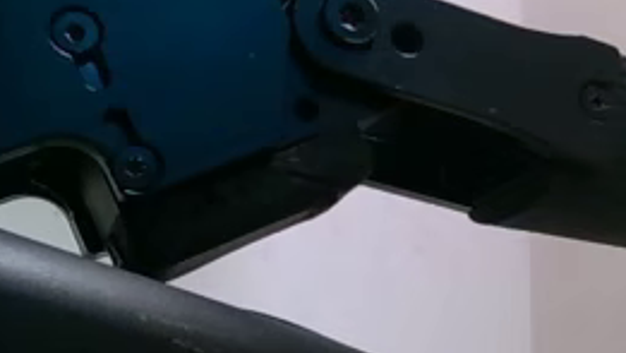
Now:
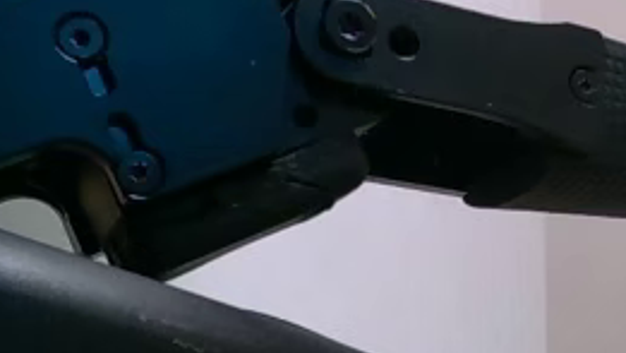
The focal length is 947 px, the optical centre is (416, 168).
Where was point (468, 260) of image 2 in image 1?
[448, 313]
